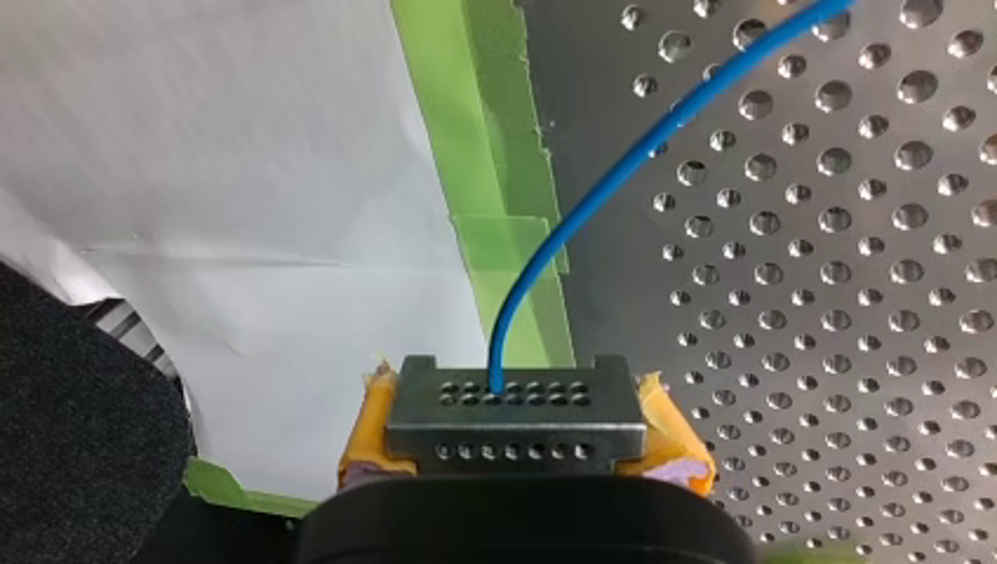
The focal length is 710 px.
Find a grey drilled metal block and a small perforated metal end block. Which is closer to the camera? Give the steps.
Grey drilled metal block: pixel (784, 276), depth: about 23.6 cm
Small perforated metal end block: pixel (563, 426), depth: about 11.0 cm
Comparison: 11.0 < 23.6
Answer: small perforated metal end block
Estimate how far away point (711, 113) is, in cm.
20.9
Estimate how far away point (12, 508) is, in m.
0.387
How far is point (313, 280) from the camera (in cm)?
33.3
